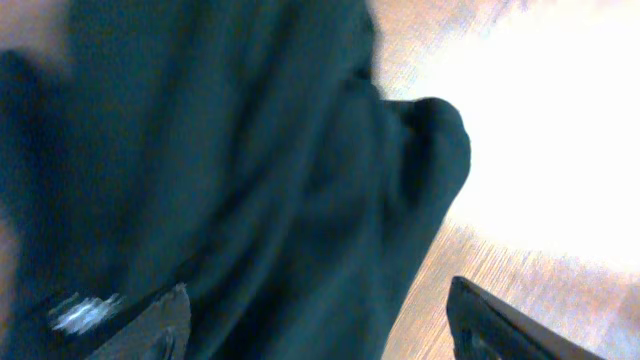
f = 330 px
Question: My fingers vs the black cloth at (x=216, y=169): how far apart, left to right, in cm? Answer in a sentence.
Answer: The left-right offset of the black cloth at (x=216, y=169) with respect to the end effector is 6.2 cm to the left.

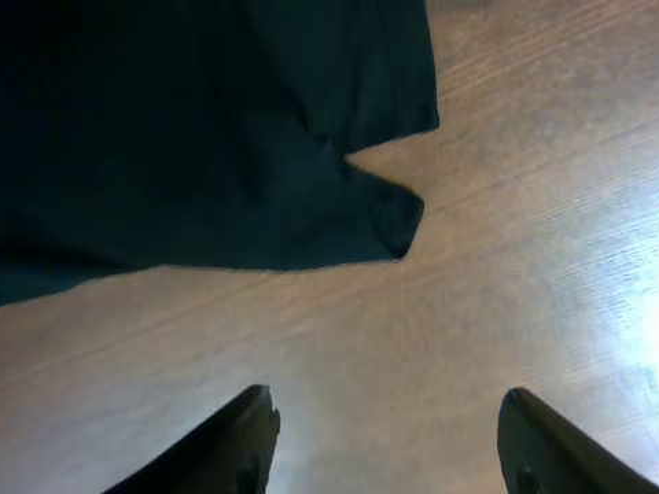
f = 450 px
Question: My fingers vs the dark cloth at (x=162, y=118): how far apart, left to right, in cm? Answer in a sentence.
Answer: The left-right offset of the dark cloth at (x=162, y=118) with respect to the end effector is 10.7 cm to the left.

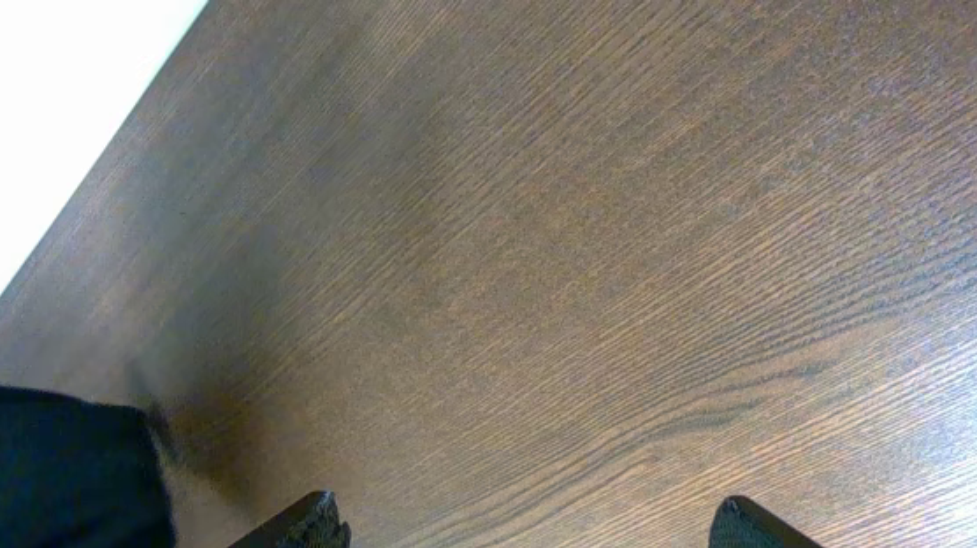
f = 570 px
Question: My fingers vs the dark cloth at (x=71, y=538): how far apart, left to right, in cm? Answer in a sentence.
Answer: The left-right offset of the dark cloth at (x=71, y=538) with respect to the end effector is 28.0 cm to the left.

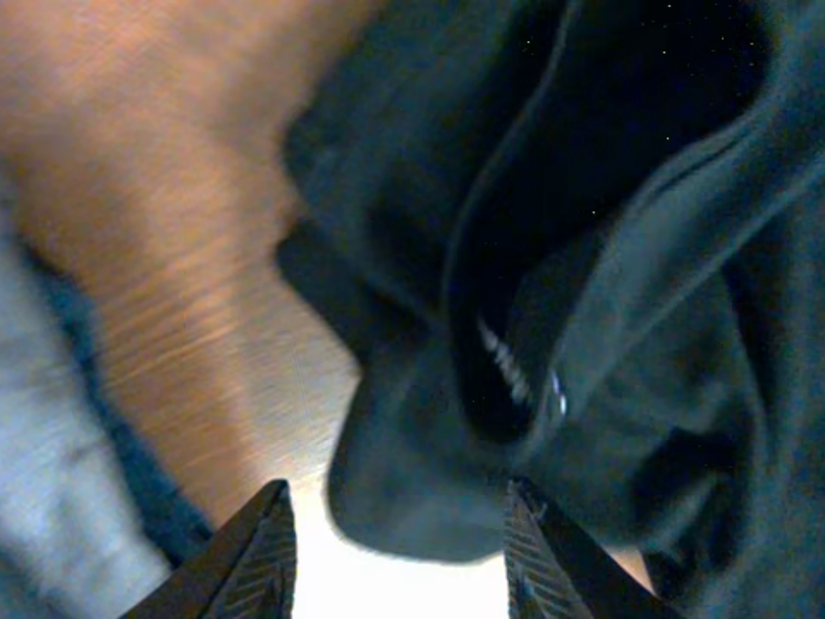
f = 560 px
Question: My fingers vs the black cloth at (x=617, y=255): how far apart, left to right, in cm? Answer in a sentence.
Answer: The left-right offset of the black cloth at (x=617, y=255) with respect to the end effector is 5.3 cm to the right.

